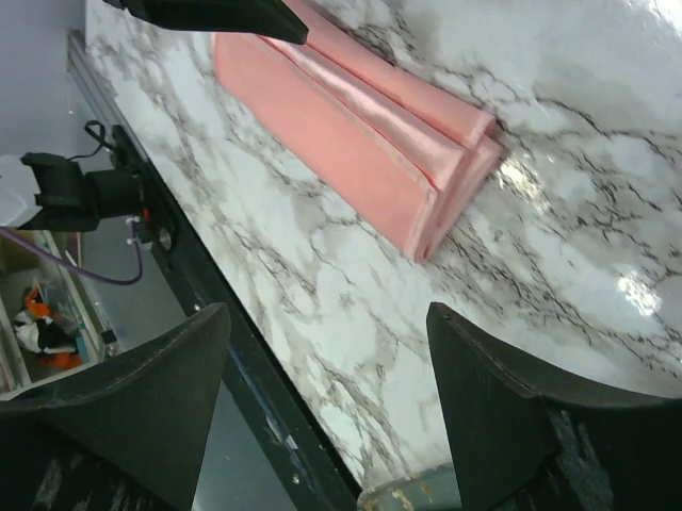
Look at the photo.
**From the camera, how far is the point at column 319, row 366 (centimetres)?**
Roughly 39cm.

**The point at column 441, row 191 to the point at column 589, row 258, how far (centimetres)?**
About 8cm.

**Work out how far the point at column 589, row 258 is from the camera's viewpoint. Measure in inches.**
Depth: 8in.

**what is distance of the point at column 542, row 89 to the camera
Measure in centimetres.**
About 20cm from the camera.

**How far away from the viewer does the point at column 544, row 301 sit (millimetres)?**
Maybe 222mm.

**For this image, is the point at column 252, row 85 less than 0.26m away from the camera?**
no

